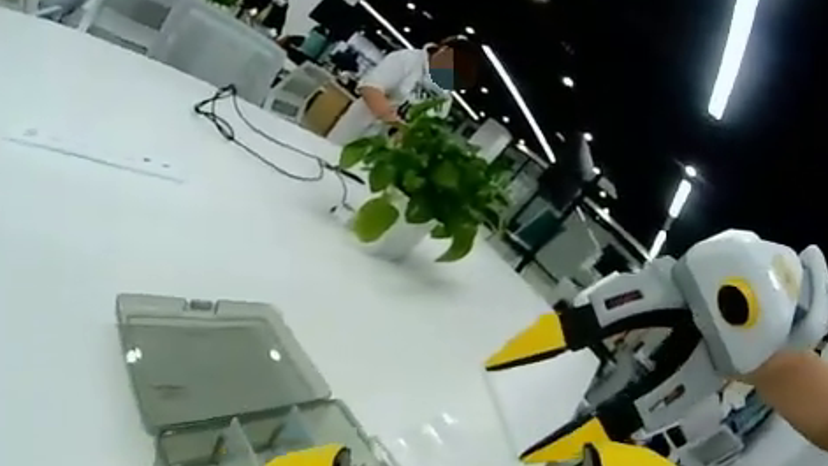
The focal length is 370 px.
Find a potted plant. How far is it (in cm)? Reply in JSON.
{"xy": [433, 189], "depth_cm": 65.7}
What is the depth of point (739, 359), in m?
0.15
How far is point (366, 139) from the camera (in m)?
0.64
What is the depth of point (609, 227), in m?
5.56
